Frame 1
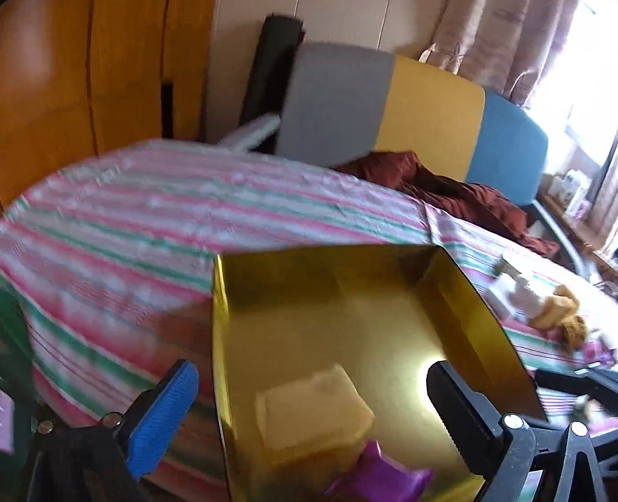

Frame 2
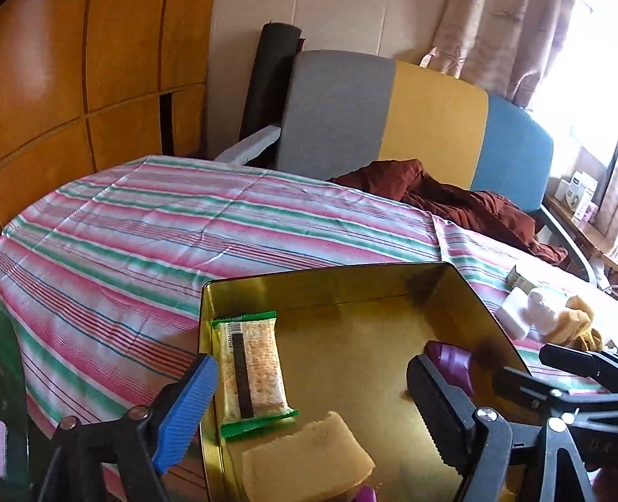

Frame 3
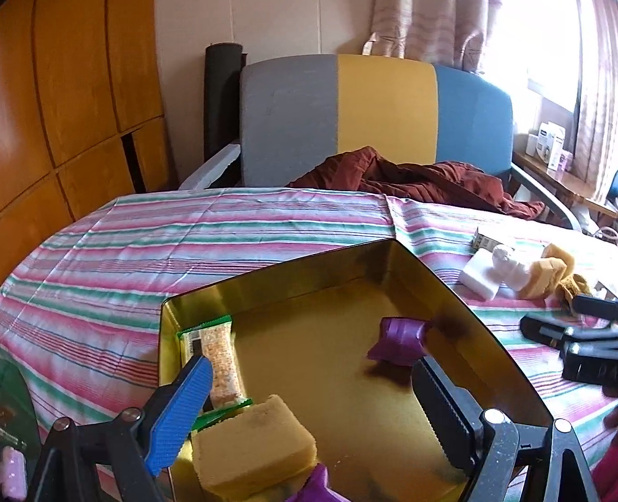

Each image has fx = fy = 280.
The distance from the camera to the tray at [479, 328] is 0.210 m.
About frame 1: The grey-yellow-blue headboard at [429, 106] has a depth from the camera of 0.860 m.
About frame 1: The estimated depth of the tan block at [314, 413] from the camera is 0.154 m.
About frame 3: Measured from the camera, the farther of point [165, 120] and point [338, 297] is point [165, 120].
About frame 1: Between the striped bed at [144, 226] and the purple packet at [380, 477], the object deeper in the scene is the striped bed.
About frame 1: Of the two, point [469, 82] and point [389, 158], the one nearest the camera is point [389, 158].
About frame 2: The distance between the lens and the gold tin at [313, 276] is 0.265 m.
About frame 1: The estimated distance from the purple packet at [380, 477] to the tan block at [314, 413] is 0.066 m.
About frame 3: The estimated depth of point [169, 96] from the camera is 1.130 m.
